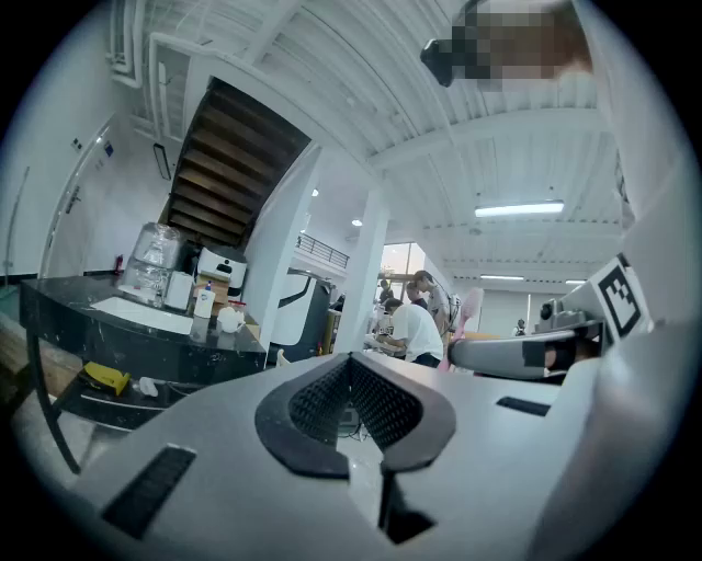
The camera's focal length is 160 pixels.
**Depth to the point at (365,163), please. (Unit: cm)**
Its depth is about 169.0 cm.

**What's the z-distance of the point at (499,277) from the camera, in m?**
3.884 m or so.

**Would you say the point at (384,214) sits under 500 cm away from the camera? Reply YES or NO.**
YES

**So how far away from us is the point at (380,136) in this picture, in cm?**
Depth: 147.7 cm.

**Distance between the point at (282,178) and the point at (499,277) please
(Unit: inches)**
It's about 231.1 in.

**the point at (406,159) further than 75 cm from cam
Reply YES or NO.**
YES

